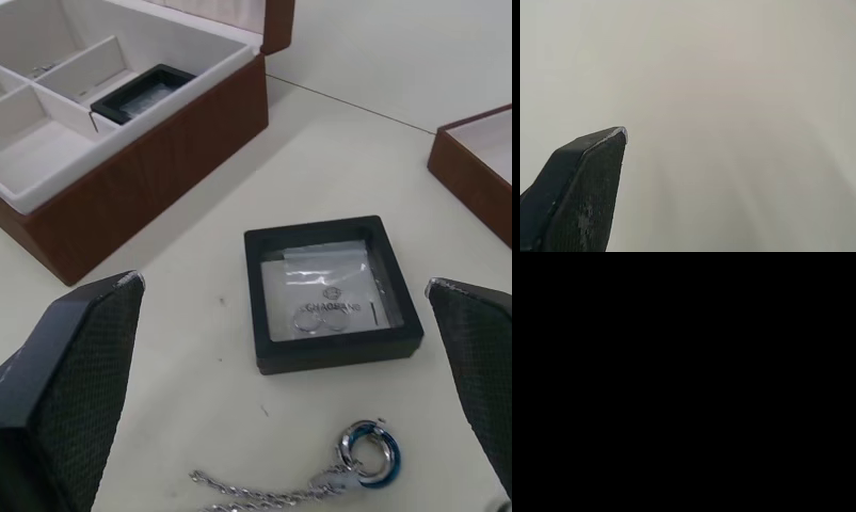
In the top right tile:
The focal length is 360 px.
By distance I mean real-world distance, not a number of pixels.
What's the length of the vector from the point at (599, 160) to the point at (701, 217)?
Roughly 7.4 centimeters.
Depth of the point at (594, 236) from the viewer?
Roughly 7.8 centimeters.
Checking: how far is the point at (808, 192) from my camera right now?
Roughly 15.1 centimeters.
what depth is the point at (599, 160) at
Roughly 8.1 centimeters.
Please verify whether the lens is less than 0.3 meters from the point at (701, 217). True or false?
True.
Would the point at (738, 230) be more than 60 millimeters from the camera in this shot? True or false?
True.
